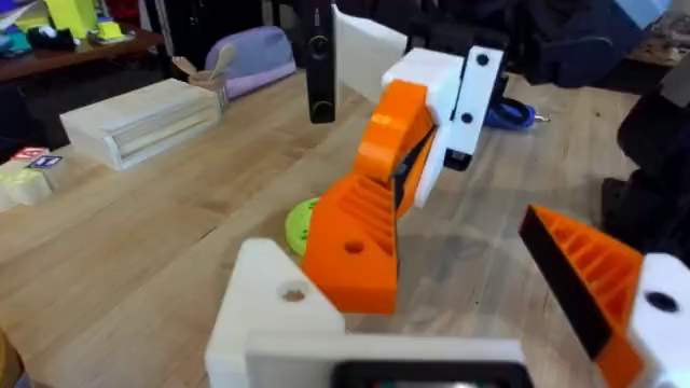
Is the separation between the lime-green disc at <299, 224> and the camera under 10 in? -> No.
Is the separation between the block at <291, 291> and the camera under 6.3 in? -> Yes.
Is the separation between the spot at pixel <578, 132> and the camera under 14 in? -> No.
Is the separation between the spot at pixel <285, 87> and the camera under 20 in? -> No.
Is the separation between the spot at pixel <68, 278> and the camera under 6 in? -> No.
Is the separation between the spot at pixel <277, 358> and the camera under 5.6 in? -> Yes.
